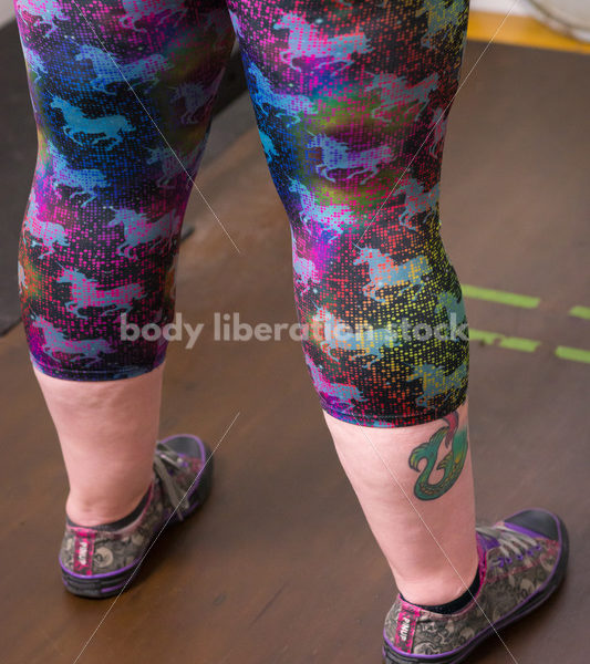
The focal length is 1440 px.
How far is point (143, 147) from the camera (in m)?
1.237
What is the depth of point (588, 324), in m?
1.859
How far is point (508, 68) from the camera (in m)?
2.554
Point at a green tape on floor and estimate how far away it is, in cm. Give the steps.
Location: (500, 297)
Edge pixels: (462, 289), (538, 303)
Size in the image = √((538 − 462)² + (303 − 289)²) = 77 px
Real size ≈ 10.4 cm
Depth = focal length × real size / size in the image = 1440 × 10.4 / 77 = 194.5 cm
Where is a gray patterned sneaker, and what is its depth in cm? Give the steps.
Location: (498, 595)
Edge pixels: (387, 662), (565, 527)
Size in the image = √((565 − 387)² + (662 − 527)²) = 223 px
Real size ≈ 22.1 cm
Depth = focal length × real size / size in the image = 1440 × 22.1 / 223 = 142.7 cm
